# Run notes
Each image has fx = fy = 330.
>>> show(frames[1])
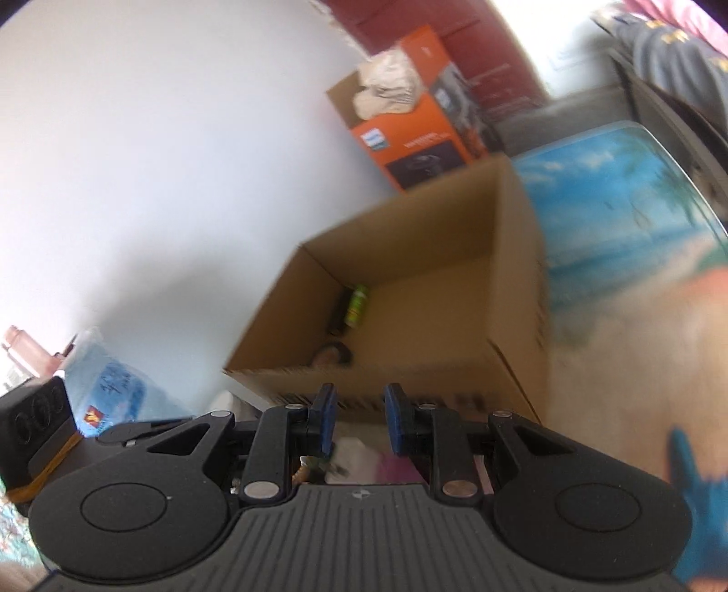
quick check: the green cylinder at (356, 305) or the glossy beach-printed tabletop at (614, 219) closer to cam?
Looks like the glossy beach-printed tabletop.

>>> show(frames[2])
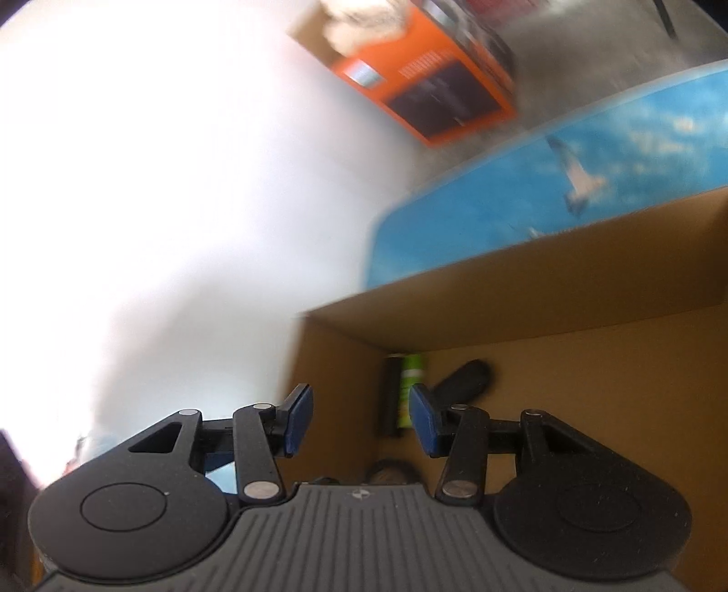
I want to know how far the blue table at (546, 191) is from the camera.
25.2 cm or so.

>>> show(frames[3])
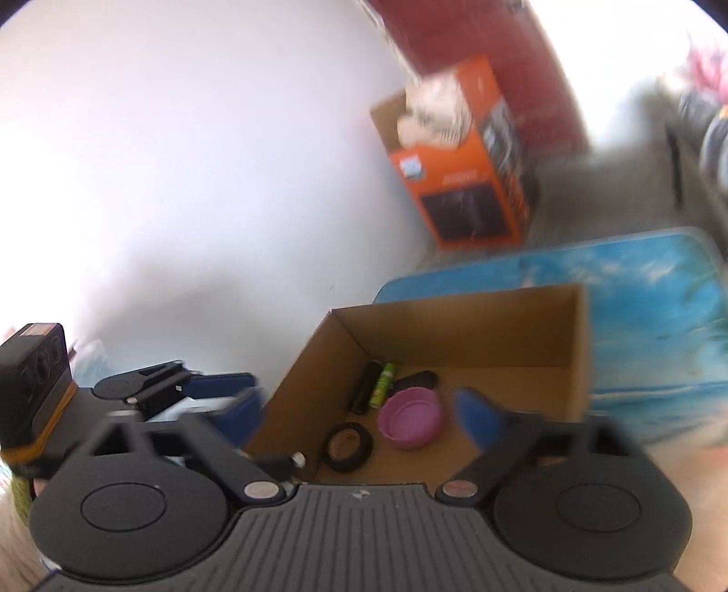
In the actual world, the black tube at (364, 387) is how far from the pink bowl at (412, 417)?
Just about 9.0 cm.

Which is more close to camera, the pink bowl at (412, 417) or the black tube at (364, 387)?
Going with the pink bowl.

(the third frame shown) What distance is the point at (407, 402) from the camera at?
37.3 cm from the camera.

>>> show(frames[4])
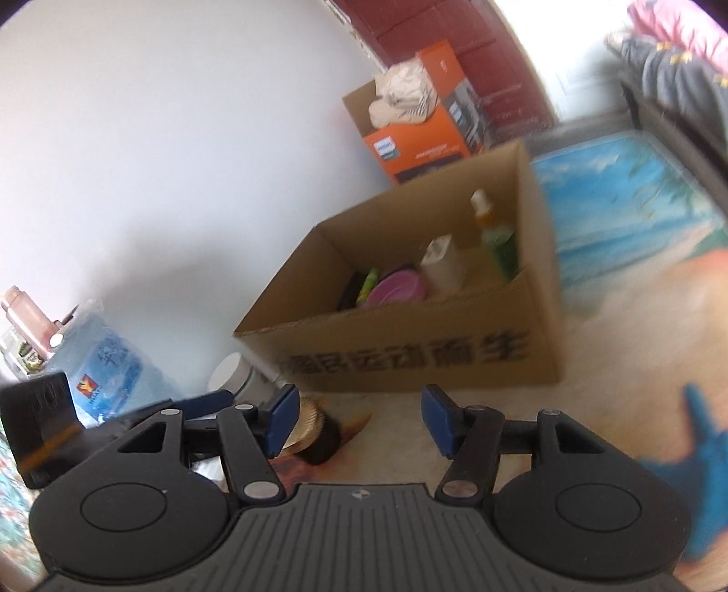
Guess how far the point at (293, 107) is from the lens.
116.1 cm, roughly.

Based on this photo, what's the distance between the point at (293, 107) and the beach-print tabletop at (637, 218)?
Roughly 128.0 cm.

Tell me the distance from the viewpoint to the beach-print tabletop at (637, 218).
Looks like 25.4 cm.

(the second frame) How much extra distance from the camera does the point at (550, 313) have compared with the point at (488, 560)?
The point at (550, 313) is 14.1 cm farther back.

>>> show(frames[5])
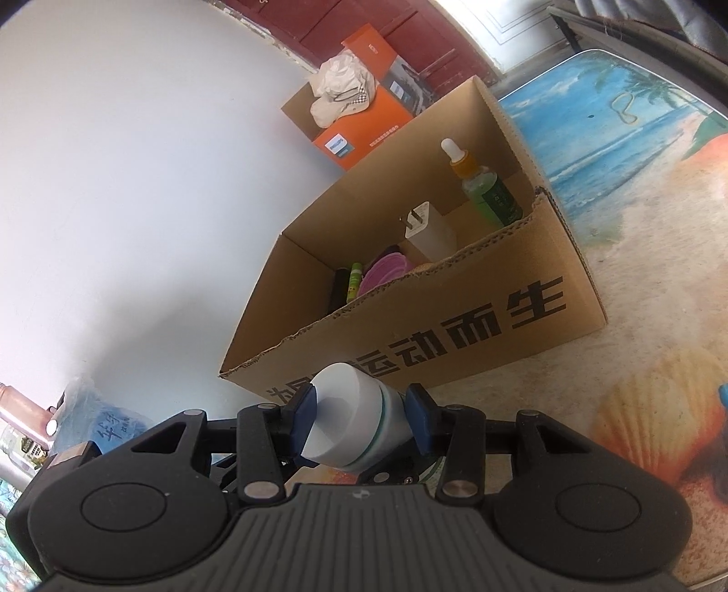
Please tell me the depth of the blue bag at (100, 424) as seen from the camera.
Approximately 42.6 cm.

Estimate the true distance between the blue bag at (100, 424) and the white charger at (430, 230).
Straight line: 58.1 cm.

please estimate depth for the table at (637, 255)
I'd say 16.3 cm.

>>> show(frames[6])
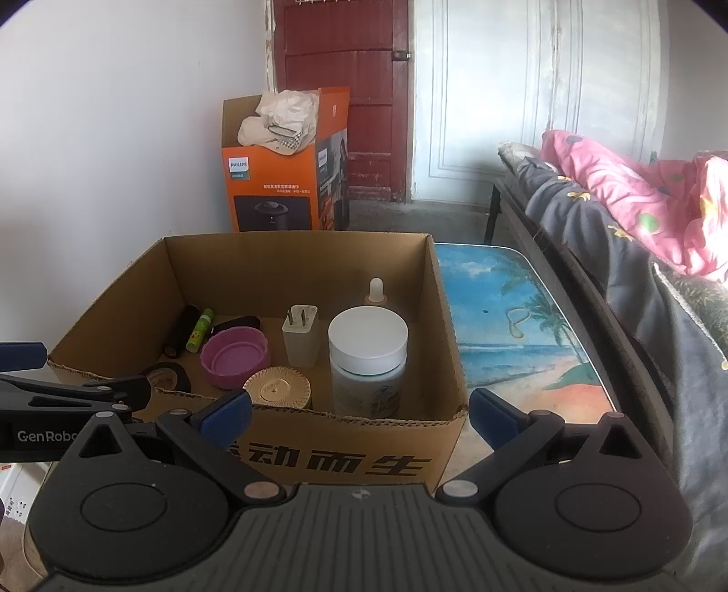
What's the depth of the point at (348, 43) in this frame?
The point at (348, 43) sits about 141.2 cm away.

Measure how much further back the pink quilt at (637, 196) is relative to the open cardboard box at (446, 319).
My estimate is 31.2 cm.

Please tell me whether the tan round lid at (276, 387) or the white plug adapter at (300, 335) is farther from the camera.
Farther: the white plug adapter

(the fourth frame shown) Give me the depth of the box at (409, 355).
The camera is 24.4 cm from the box at (409, 355).

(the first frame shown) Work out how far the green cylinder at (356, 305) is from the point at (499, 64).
Estimated: 171.3 cm.

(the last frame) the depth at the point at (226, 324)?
Approximately 35.8 cm.

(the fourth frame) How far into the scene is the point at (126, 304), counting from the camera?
71.2 cm.

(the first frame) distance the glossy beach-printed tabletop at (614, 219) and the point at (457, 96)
My estimate is 115.0 cm.

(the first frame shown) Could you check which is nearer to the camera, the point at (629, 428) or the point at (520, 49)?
The point at (629, 428) is closer to the camera.

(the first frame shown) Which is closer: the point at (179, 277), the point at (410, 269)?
The point at (410, 269), it seems.

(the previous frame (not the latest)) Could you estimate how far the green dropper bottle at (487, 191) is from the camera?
It's 23.8 cm away.

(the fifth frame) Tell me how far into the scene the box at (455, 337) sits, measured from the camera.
I'd estimate 18.6 cm.

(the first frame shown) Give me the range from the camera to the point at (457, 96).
The depth is 111.9 cm.

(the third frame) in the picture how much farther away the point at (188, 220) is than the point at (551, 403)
52.7 cm behind.

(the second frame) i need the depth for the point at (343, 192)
Roughly 101.5 cm from the viewpoint.

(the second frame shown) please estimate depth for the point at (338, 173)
101.0 cm.

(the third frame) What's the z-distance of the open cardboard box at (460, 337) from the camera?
The open cardboard box at (460, 337) sits about 34.4 cm away.

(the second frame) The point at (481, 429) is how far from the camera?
Roughly 8.3 cm.

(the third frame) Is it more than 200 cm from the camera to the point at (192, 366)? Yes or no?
no

